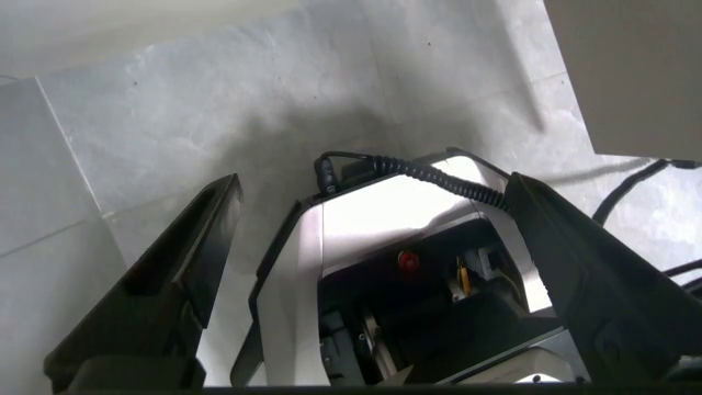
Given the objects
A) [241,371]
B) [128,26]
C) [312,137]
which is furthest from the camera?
[312,137]

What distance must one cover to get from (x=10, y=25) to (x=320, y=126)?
1.407ft

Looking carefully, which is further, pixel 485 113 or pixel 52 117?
pixel 485 113

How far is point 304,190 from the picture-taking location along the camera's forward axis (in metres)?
0.687

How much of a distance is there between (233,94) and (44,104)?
0.946 ft

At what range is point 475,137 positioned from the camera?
729mm

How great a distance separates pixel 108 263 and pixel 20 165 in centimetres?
20.7

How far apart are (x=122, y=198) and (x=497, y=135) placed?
2.399ft

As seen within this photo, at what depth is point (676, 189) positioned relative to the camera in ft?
2.520

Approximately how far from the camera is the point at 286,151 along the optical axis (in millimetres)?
662

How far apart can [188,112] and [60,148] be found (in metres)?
0.204

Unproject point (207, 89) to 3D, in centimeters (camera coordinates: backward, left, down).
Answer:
(-60.8, 24.6, -19.4)

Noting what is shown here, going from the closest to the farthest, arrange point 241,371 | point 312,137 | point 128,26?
point 128,26
point 241,371
point 312,137

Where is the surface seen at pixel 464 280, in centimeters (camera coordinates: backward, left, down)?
(-56.8, -18.2, 12.5)

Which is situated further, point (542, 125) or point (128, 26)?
point (542, 125)

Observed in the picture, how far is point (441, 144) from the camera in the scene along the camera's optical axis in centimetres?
71.7

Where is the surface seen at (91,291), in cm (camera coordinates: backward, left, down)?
(-53.6, 39.6, 13.6)

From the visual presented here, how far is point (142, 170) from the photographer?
622 mm

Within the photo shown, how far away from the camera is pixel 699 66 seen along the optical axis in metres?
0.414

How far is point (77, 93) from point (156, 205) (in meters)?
0.216

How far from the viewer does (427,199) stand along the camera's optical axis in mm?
487

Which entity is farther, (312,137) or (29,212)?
(312,137)

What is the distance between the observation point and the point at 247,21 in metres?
0.579
